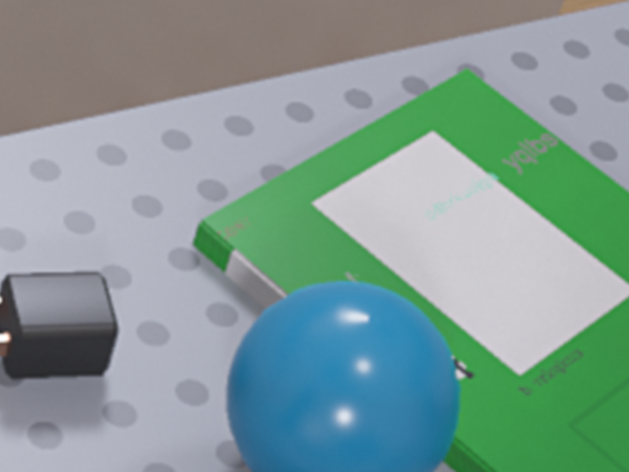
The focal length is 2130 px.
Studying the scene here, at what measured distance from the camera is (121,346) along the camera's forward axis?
551mm

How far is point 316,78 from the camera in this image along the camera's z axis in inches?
25.54

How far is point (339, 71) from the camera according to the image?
65.4 centimetres

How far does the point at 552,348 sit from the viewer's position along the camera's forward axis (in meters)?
0.577

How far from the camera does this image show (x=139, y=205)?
59.0cm

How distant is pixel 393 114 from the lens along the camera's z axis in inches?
24.82

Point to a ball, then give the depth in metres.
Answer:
(344, 398), 0.490 metres

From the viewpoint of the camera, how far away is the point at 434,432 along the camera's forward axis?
502 mm

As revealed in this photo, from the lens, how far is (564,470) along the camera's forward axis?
0.547 metres

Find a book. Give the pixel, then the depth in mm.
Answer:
(589, 359), 578 mm
